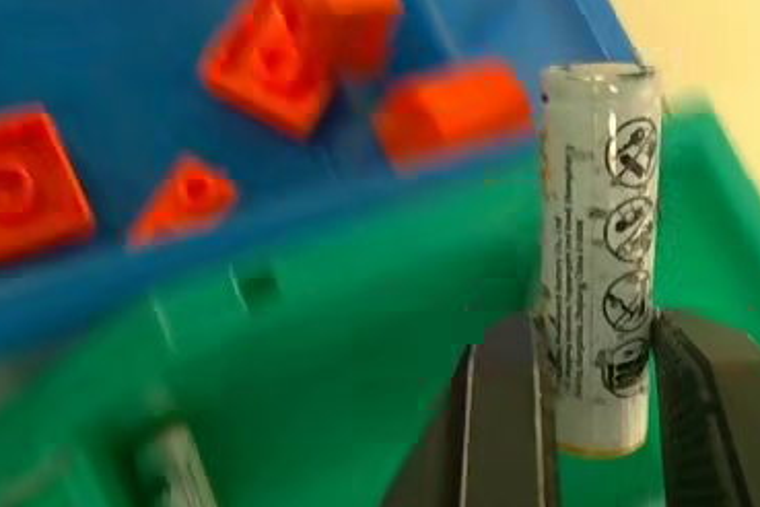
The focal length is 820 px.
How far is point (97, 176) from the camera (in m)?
0.192
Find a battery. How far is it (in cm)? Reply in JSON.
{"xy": [600, 145], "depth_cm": 9.1}
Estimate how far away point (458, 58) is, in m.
0.235
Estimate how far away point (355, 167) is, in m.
0.217
